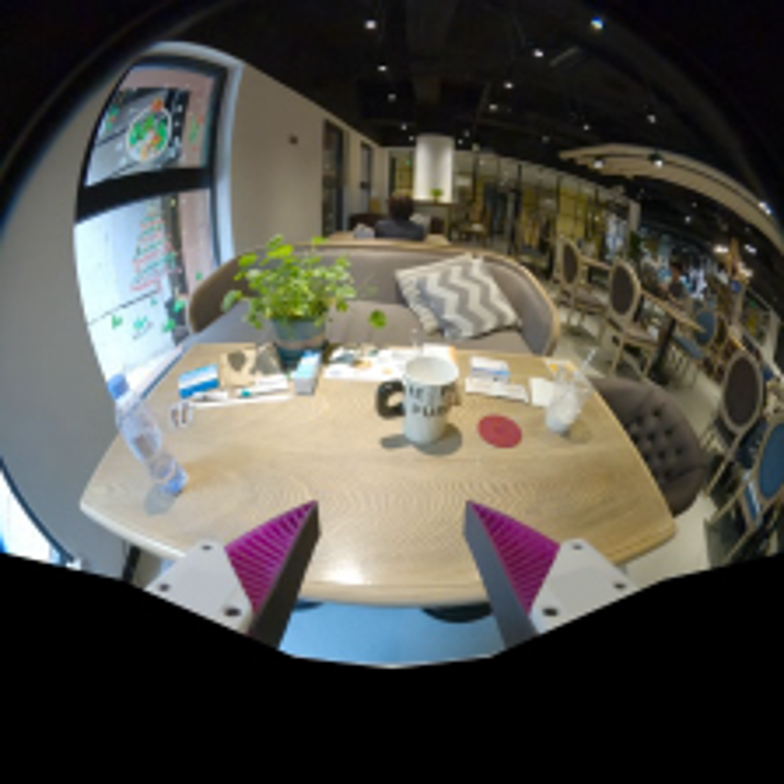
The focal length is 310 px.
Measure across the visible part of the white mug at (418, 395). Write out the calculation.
True size ≈ 14.3 cm
Endpoints: (418, 358), (418, 442)
Size in the image = 442 - 358 = 84 px
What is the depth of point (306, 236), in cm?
289.9
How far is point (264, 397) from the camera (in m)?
0.61
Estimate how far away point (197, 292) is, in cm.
122.3
